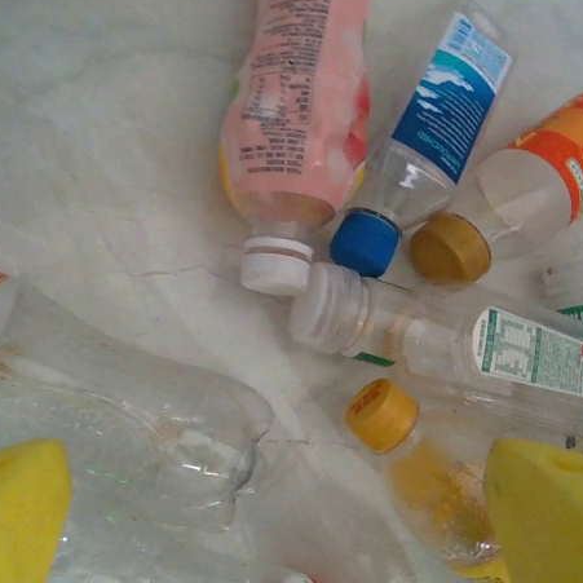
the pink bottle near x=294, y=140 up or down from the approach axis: Up.
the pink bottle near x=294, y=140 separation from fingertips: 0.148 m.
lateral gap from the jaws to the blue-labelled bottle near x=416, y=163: 0.068 m to the right.
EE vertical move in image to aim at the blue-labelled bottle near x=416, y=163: Up.
